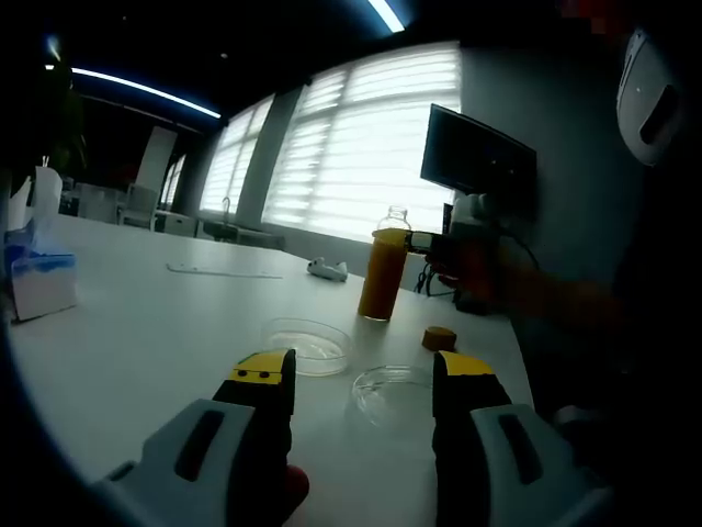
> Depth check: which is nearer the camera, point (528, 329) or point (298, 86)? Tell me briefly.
Should be point (528, 329).
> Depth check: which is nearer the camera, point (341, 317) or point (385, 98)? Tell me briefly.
Should be point (341, 317).
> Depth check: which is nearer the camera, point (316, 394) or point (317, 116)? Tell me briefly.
Should be point (316, 394).
